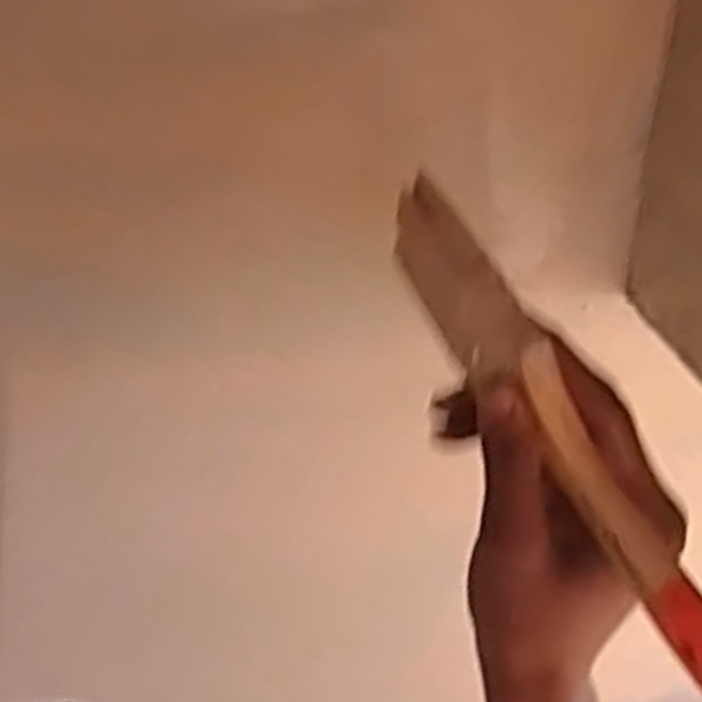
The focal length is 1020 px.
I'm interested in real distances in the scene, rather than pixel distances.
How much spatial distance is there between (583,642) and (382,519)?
25.3cm

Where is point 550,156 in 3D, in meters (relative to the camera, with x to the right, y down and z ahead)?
(0.094, -0.093, 0.492)

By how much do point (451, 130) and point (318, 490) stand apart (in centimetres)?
23.6

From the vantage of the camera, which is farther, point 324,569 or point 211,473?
point 324,569

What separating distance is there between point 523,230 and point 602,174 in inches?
1.80

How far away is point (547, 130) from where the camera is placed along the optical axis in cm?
48.3

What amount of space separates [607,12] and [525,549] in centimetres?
23.5

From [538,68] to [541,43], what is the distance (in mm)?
12

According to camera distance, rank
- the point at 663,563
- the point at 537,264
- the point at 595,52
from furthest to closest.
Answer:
the point at 537,264 > the point at 595,52 > the point at 663,563

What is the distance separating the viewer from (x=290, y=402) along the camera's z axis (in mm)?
559

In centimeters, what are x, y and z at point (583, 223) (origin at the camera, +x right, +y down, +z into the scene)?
(11.6, -6.4, 52.1)

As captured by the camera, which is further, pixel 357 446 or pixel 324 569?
pixel 324 569

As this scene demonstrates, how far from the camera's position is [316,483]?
604 millimetres

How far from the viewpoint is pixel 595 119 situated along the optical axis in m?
0.482

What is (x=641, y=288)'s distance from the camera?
53.5 cm

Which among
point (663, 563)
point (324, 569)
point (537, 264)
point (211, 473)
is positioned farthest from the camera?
point (324, 569)

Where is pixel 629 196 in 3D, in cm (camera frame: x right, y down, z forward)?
(13.6, -7.6, 51.5)

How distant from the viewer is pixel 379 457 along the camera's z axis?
593 millimetres

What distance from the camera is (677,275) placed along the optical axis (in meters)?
0.501

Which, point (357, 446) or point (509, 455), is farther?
point (357, 446)

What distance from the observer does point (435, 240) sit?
0.386 meters

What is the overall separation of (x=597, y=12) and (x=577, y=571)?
0.239 m

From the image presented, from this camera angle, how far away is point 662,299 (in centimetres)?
52.2
